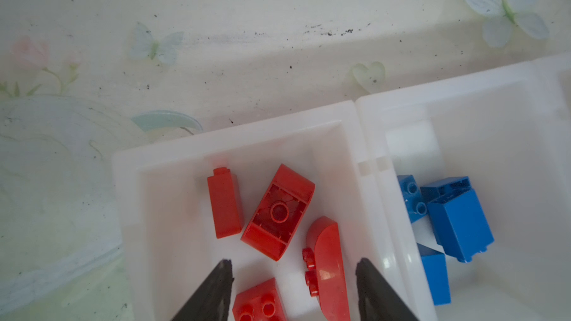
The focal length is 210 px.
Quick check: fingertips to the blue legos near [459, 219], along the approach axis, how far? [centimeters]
5.3 centimeters
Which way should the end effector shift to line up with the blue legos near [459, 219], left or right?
Right
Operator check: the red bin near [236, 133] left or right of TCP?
Left
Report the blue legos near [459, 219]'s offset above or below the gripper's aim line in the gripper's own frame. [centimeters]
Down 2.0 centimeters
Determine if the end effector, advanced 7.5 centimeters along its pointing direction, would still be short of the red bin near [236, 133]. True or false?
False
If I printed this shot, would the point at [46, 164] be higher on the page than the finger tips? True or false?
True
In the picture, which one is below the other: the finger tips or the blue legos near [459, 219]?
The finger tips
